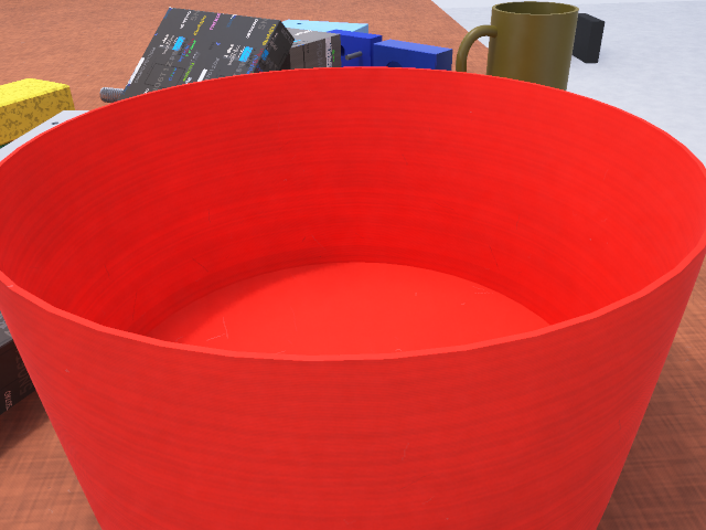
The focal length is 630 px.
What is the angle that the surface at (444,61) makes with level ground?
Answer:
90 degrees
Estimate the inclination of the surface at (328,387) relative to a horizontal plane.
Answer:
88 degrees
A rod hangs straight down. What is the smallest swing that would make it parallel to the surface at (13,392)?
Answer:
18 degrees
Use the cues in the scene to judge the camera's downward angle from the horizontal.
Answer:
31 degrees
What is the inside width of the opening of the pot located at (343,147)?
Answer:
233 mm
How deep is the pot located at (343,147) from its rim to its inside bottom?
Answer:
111 mm
